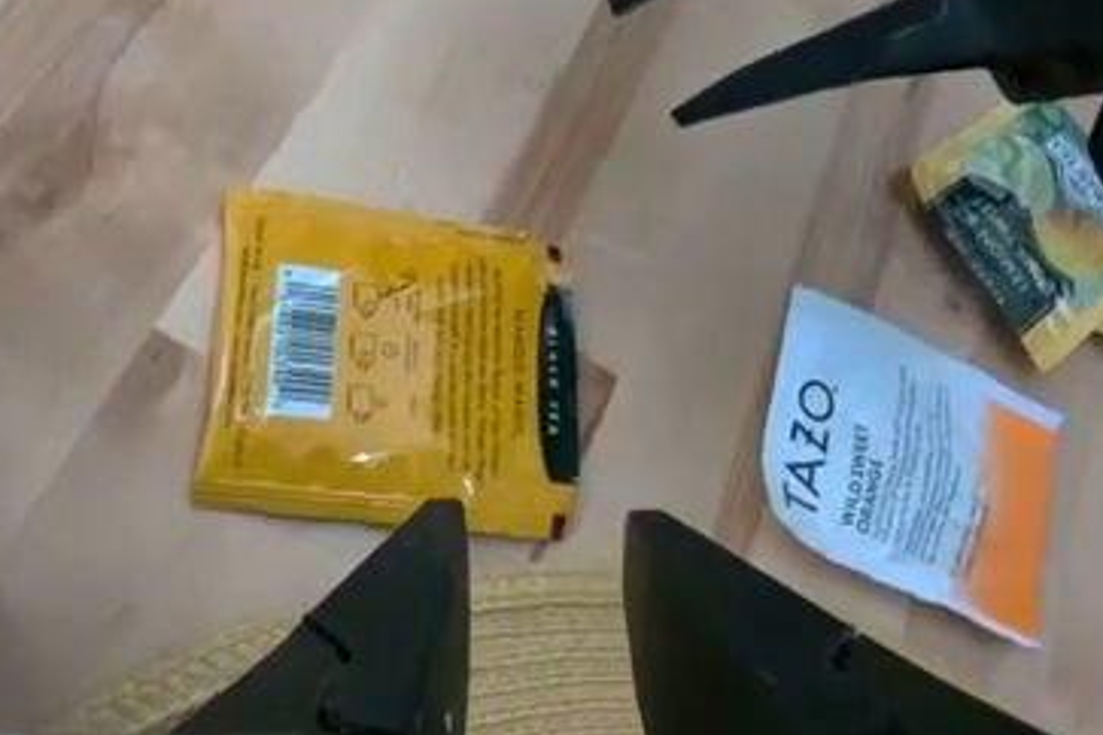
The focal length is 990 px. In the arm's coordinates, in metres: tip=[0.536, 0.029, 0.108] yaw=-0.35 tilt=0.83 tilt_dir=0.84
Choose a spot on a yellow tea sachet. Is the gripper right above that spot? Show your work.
Yellow tea sachet: pixel (1013, 189)
Going straight down, the gripper lands at: (356, 645)
Gap right in the picture ≈ 0.180 m
Gap up in the picture ≈ 0.132 m
Picture right, in the arm's axes = (cos(yaw), sin(yaw)) = (cos(-0.35), sin(-0.35)) = (0.939, -0.343)
Picture up, in the arm's axes = (-sin(yaw), cos(yaw)) = (0.343, 0.939)
Move = gap right * picture right + gap up * picture up = 0.180 * (0.939, -0.343) + 0.132 * (0.343, 0.939) = (0.214, 0.062) m
Goal = tip + move = (0.536, 0.029) + (0.214, 0.062) = (0.750, 0.091) m
Distance to move = sqrt(0.214^2 + 0.062^2) = 0.223 m
Lined up (within 0.02 m)? 0.223 >= 0.02, so no
